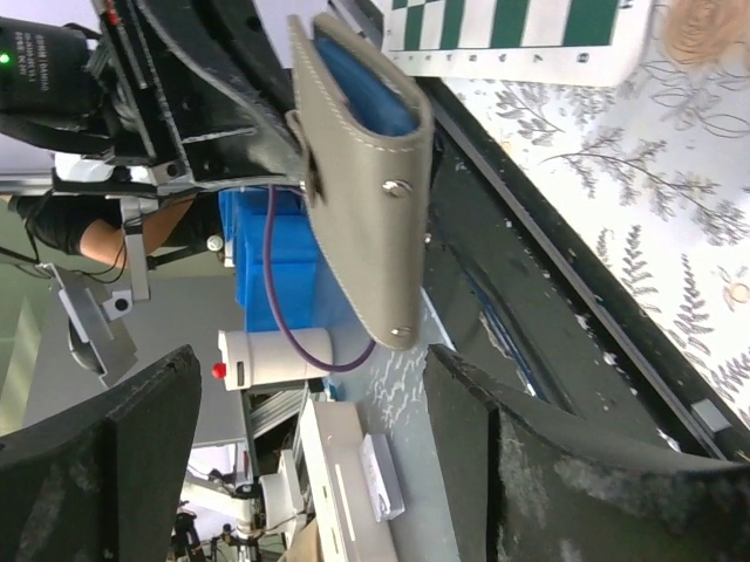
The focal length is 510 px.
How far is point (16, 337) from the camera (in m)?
3.278
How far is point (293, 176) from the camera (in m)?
0.206
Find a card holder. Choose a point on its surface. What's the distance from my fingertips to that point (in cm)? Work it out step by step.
Where the fingertips would meet: at (312, 349), depth ≈ 14.9 cm
Card holder: at (360, 123), depth ≈ 13.9 cm
Ahead = object depth - fingertip depth = 13.9 - 14.9 = -1.0 cm
Right of the fingertips ≈ 1.3 cm
Down from the fingertips ≈ -6.3 cm
Distance = √(ahead² + right² + down²) = √((-1.0)² + 1.3² + (-6.3)²) = 6.5 cm
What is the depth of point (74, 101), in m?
0.271
